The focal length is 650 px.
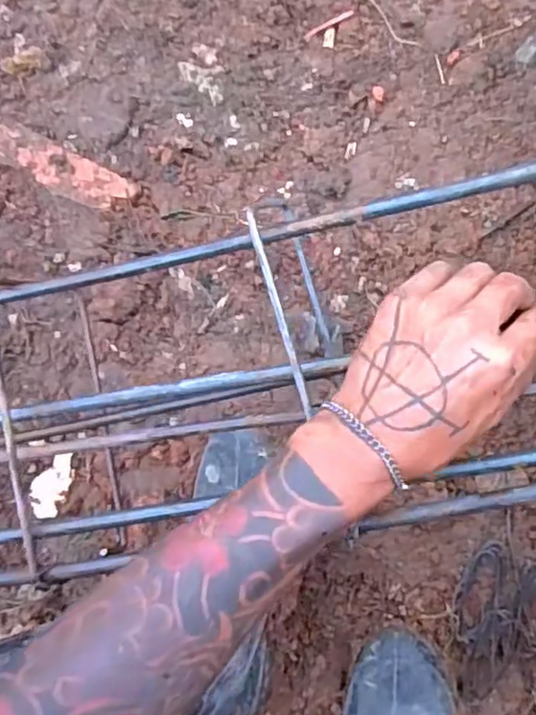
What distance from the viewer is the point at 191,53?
630 millimetres

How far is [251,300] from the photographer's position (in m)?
0.599

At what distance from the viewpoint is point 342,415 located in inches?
12.07

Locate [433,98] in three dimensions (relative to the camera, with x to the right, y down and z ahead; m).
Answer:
(0.153, -0.239, 0.577)

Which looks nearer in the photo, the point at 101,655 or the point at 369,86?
the point at 101,655

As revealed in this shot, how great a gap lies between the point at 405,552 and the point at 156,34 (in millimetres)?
537

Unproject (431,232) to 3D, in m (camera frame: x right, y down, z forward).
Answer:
(0.142, -0.108, 0.547)

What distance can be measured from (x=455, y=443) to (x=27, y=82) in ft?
1.902

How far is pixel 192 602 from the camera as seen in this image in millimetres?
275

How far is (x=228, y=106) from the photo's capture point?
622 mm

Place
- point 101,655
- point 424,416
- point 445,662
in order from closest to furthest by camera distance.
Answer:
1. point 101,655
2. point 424,416
3. point 445,662

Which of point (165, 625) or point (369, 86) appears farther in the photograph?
point (369, 86)

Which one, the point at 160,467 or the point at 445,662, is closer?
the point at 445,662

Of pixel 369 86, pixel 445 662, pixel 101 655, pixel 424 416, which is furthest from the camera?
pixel 369 86

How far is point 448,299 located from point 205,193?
1.183 ft

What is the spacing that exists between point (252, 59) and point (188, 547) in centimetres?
50.1

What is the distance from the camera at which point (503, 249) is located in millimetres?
538

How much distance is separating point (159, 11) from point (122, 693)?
23.58 inches

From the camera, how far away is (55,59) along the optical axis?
0.659m

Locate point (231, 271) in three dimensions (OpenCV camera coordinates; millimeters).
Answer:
(-32, -80, 604)

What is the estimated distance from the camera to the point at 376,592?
0.563 metres

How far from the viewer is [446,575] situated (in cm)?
54.3

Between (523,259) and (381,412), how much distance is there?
310 mm
